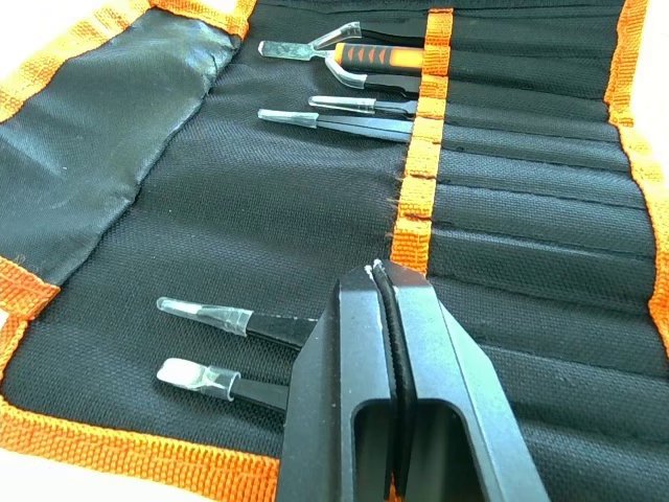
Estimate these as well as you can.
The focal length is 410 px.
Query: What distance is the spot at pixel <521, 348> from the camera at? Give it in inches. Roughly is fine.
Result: 4 inches
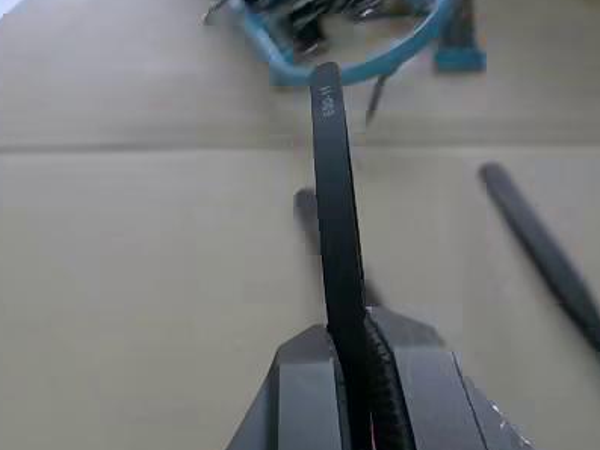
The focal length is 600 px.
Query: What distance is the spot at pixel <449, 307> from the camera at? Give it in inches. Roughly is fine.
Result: 6 inches
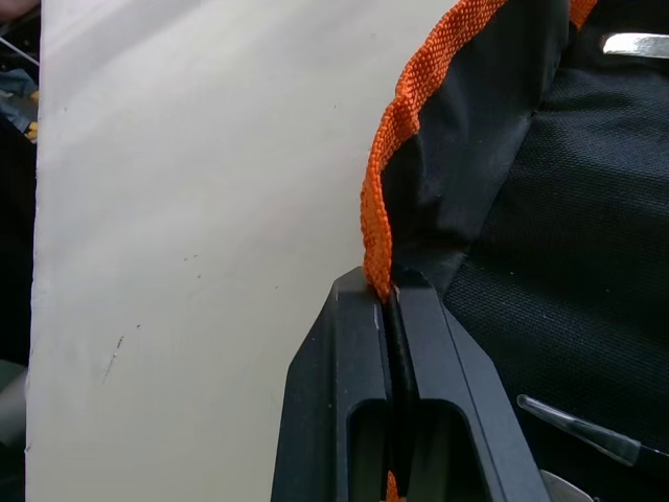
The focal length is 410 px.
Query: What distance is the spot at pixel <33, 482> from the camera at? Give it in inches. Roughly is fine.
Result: 6 inches
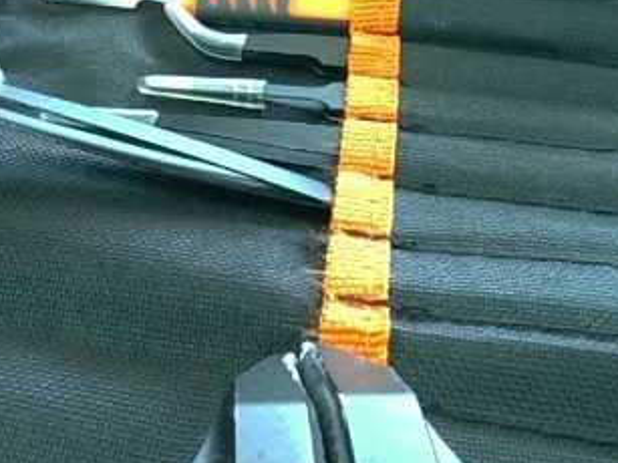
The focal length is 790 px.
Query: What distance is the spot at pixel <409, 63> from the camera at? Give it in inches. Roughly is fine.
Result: 6 inches
